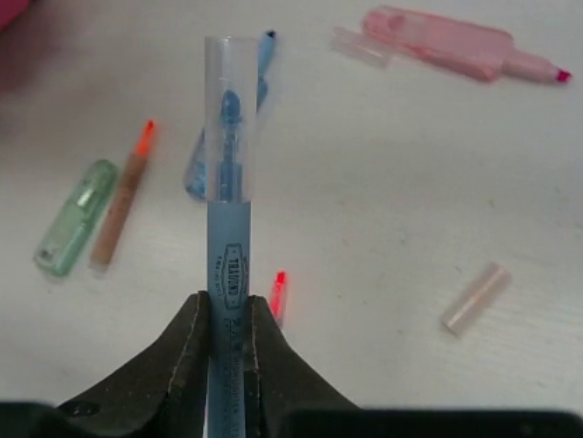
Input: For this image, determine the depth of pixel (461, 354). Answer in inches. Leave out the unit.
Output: 10.6
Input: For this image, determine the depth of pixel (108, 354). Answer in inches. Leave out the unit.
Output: 13.0
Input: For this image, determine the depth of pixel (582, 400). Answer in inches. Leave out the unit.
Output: 9.7
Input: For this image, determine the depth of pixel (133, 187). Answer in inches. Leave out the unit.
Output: 14.1
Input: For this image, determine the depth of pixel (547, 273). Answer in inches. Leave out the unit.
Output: 10.6
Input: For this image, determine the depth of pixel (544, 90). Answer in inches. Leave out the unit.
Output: 11.6
